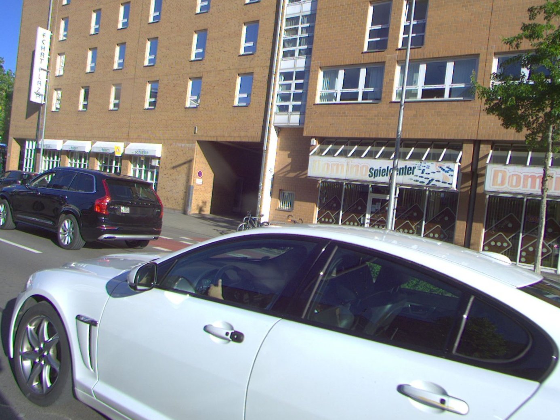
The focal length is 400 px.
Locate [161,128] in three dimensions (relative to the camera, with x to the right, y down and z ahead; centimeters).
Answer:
(-750, -499, 2566)

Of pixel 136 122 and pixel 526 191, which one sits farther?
pixel 136 122

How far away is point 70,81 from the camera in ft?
104

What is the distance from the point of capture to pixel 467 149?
15552 mm

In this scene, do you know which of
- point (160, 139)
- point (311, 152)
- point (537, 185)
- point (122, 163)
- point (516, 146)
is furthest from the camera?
point (122, 163)

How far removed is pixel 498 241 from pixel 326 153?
8.26 meters

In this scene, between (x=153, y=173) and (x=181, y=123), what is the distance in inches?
160

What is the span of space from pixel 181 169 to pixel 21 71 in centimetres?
2274

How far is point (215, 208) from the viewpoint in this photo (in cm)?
2577

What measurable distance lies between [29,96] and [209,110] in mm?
21666

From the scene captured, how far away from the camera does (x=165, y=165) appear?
25.3 m

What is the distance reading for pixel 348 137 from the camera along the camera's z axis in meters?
18.3

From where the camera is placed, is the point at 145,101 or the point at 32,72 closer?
the point at 145,101

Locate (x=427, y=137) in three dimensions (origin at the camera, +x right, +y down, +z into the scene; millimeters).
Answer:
(6159, -2903, 16293)

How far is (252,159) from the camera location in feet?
92.8

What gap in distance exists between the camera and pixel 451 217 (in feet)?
54.2

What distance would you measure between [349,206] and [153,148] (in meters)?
13.6

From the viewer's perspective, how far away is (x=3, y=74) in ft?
244

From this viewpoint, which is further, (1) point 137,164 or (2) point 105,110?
(2) point 105,110

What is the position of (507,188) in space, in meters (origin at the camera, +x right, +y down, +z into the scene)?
(8.31, -0.75, 14.14)

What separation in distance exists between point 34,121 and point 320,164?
28440mm

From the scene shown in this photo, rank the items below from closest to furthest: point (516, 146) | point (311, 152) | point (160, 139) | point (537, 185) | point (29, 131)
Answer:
point (537, 185) < point (516, 146) < point (311, 152) < point (160, 139) < point (29, 131)

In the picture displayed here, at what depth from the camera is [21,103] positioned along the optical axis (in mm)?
36254
